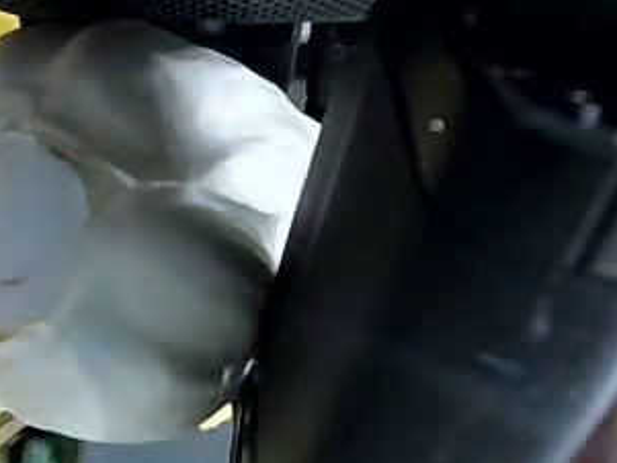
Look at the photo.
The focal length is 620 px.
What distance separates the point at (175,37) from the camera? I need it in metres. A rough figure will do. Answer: I'd say 0.08 m.
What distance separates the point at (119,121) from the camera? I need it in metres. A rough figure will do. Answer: I'd say 0.08 m.
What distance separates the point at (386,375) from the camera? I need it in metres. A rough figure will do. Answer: I'd say 0.06 m.
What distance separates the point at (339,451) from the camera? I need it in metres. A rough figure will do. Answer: I'd say 0.07 m.
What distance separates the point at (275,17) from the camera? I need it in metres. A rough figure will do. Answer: I'd say 0.08 m.
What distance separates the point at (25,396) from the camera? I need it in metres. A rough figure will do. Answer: I'd say 0.07 m.
